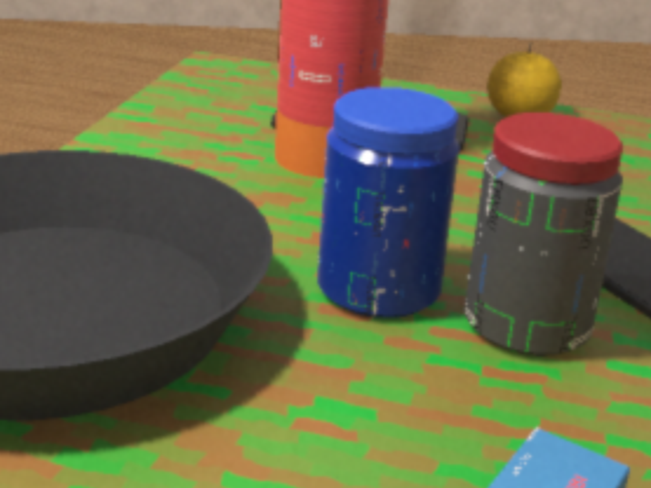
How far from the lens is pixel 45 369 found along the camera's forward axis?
445 millimetres

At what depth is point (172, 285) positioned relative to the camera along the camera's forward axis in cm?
59.1

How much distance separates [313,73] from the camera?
2.333ft

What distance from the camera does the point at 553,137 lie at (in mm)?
523

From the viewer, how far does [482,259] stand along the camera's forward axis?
1.796 feet

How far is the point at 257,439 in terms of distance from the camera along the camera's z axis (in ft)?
1.578

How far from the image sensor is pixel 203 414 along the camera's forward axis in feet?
1.625

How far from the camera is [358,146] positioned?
53.8 centimetres

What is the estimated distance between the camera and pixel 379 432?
0.491 metres
